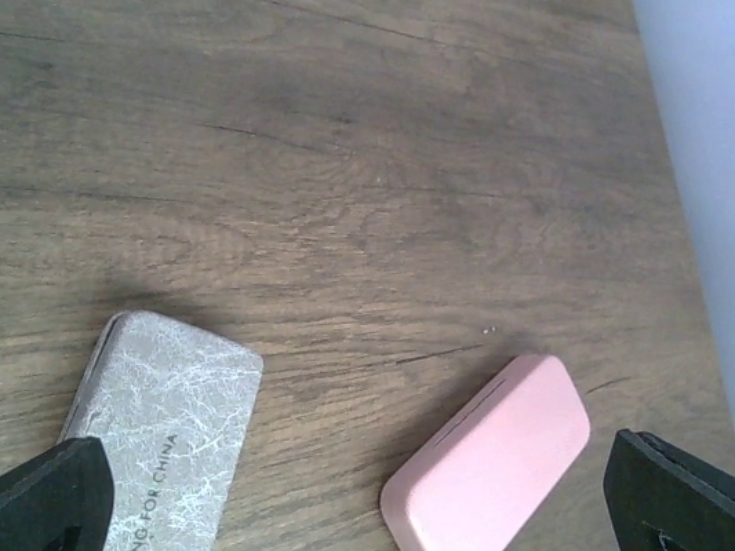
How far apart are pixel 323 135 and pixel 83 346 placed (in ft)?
0.598

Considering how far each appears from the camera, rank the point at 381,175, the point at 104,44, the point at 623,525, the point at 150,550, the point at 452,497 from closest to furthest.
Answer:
the point at 623,525 < the point at 150,550 < the point at 104,44 < the point at 452,497 < the point at 381,175

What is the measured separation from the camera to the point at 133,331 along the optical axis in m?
0.216

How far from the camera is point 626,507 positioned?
90 millimetres

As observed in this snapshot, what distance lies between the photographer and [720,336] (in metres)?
0.612

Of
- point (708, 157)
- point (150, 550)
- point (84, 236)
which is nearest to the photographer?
point (150, 550)

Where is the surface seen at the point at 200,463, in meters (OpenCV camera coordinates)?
(-0.069, 0.078, 0.221)

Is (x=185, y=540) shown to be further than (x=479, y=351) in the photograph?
No

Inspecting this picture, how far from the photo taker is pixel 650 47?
657 millimetres

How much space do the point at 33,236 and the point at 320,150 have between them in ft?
0.539

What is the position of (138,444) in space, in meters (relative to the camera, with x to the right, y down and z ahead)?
(-0.090, 0.066, 0.209)

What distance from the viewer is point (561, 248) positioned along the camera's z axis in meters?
0.451

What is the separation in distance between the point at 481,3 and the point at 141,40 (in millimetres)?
300

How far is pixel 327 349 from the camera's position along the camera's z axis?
30.6 centimetres

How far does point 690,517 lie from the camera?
0.073m

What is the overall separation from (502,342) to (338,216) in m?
0.154

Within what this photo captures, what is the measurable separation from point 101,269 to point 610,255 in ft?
1.385

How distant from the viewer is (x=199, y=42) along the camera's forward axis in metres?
0.297

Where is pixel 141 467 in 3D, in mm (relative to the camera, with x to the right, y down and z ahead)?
(-88, 75, 208)

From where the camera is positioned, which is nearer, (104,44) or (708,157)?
(104,44)

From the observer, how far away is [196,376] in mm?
227

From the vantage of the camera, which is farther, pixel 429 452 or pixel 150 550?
pixel 429 452

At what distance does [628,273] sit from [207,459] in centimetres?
42.4
